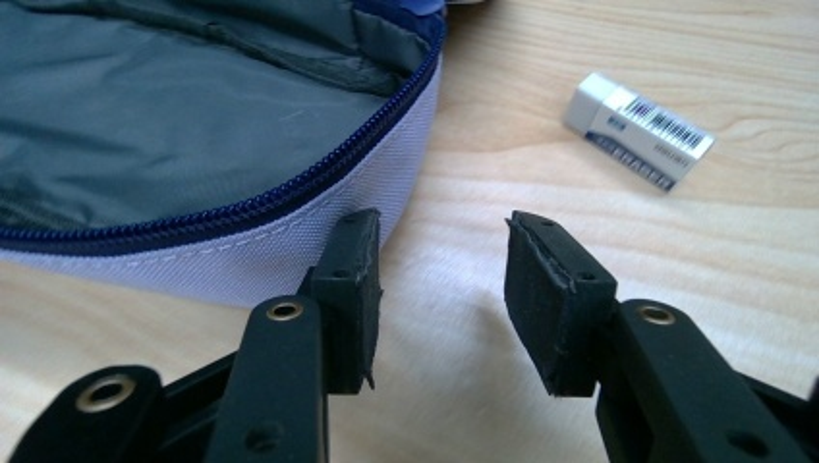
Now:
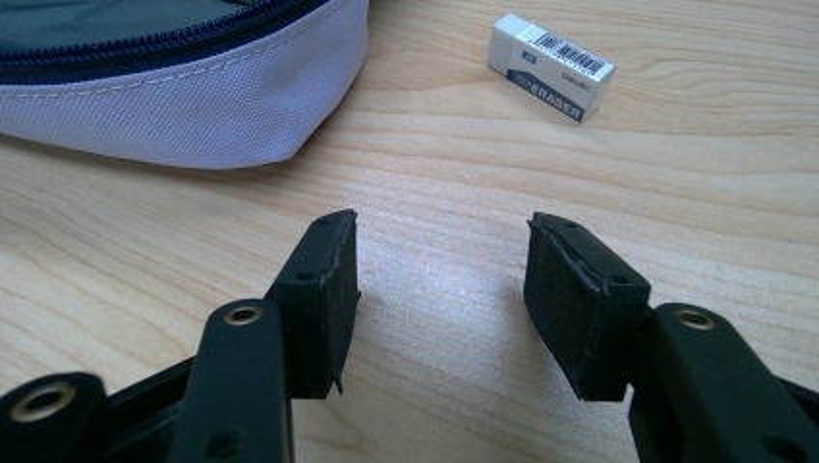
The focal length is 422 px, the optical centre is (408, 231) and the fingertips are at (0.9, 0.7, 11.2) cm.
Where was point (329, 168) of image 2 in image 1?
[406, 245]
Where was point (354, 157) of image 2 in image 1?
[429, 231]
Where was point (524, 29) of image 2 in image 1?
[611, 94]
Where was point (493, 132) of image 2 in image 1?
[577, 203]
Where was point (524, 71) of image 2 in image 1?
[608, 135]
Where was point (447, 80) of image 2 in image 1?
[521, 139]
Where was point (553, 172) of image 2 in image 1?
[644, 252]
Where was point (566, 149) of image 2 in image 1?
[656, 224]
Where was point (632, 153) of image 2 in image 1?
[725, 228]
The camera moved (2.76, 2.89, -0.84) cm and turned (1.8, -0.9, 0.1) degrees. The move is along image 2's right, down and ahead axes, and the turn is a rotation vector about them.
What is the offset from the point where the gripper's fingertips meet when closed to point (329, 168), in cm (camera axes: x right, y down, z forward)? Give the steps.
Same point in image 1: (406, 245)
Lens distortion: small
With the camera's turn undone = (406, 245) rotated by (-1.8, 0.9, -0.1) degrees = (413, 258)
Disparity in y = 258 - 168 = 90 px
Pixels from centre = 258 - 231 = 27 px
Depth = (focal length * move down - pixels from centre * move ahead) / disparity = (422 * 2.89 - 27 * (-0.84)) / 90 = (1219.58 - (-22.68)) / 90 = 1242.26 / 90 = 13.8 cm
Right of the camera = (x - centre x) * depth / focal length = (329 - 408) * 13.8 / 422 = -2.6 cm
Down from the camera = (y - centre y) * depth / focal length = (168 - 231) * 13.8 / 422 = -2.1 cm
From the fingertips = (right, down, depth) - fingertips = (-2.6, -2.1, 13.8) - (0.9, 0.7, 11.2) = (-3.5, -2.8, 2.6) cm
If I closed now, would that point be between the fingertips? no
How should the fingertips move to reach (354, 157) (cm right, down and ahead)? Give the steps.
Same point in image 1: (429, 231)
Lens distortion: small
With the camera's turn undone = (429, 231) rotated by (-1.8, 0.9, -0.1) degrees = (436, 244)
Disparity in y = 244 - 157 = 87 px
Pixels from centre = 244 - 231 = 13 px
Depth = (focal length * move down - pixels from centre * move ahead) / disparity = (422 * 2.89 - 13 * (-0.84)) / 87 = (1219.58 - (-10.92)) / 87 = 1230.5 / 87 = 14.1 cm
Right of the camera = (x - centre x) * depth / focal length = (354 - 408) * 14.1 / 422 = -1.8 cm
Down from the camera = (y - centre y) * depth / focal length = (157 - 231) * 14.1 / 422 = -2.5 cm
From the fingertips = (right, down, depth) - fingertips = (-1.8, -2.5, 14.1) - (0.9, 0.7, 11.2) = (-2.7, -3.2, 2.9) cm
If I closed now, would that point be between the fingertips? no
